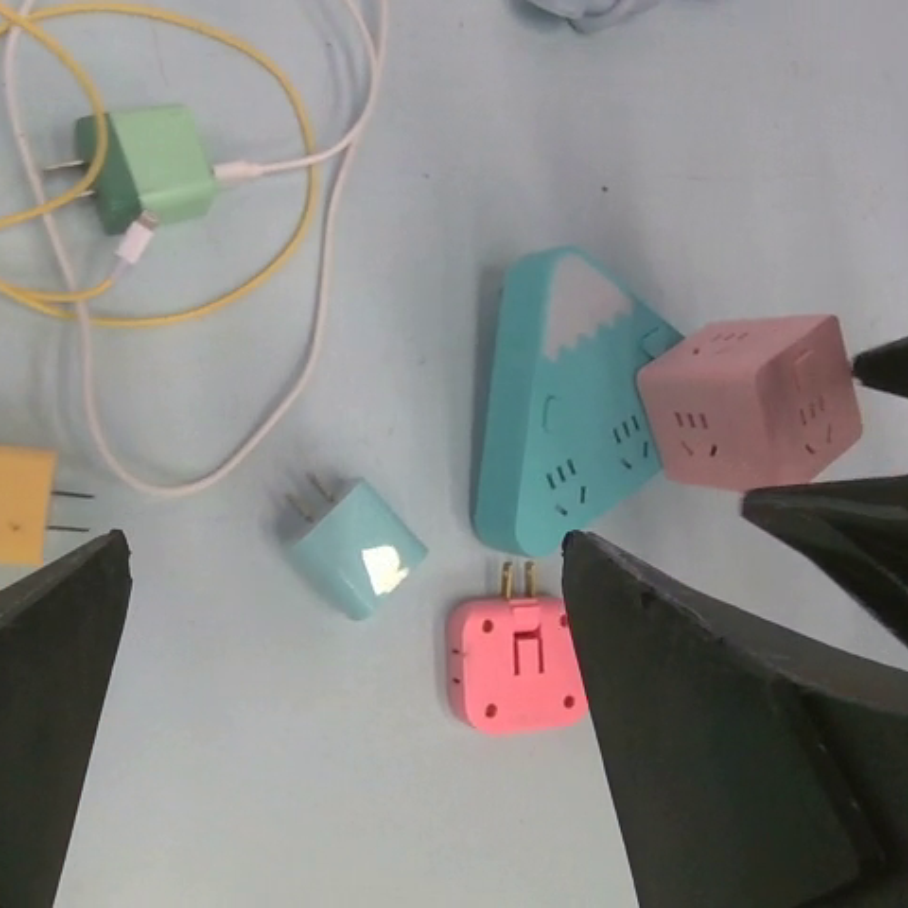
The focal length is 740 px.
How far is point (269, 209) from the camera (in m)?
0.327
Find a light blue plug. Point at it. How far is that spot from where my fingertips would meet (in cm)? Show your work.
Where the fingertips would meet: pixel (343, 547), depth ≈ 14.9 cm
Light blue plug: pixel (566, 453), depth ≈ 32.1 cm
Forward = object depth − fingertip depth = 32.1 − 14.9 = 17.2 cm
Right of the fingertips ≈ 9.5 cm
Down from the fingertips ≈ -2.1 cm
Distance = √(forward² + right² + down²) = √(17.2² + 9.5² + (-2.1)²) = 19.8 cm
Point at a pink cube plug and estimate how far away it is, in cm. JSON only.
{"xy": [751, 405], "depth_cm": 28.8}
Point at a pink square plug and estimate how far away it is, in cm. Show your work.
Pixel: (511, 661)
Edge pixels: (494, 598), (525, 731)
Span in the image = √((525 − 494)² + (731 − 598)²) = 137 px
Real span ≈ 5.9 cm
Depth = focal length × real span / span in the image = 740 × 5.9 / 137 = 31.9 cm
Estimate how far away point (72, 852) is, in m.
0.271
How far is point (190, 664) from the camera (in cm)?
29.2
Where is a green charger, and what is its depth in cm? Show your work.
Pixel: (159, 171)
Edge pixels: (140, 108), (162, 223)
Span in the image = √((162 − 140)² + (223 − 108)²) = 117 px
Real span ≈ 4.3 cm
Depth = focal length × real span / span in the image = 740 × 4.3 / 117 = 27.2 cm
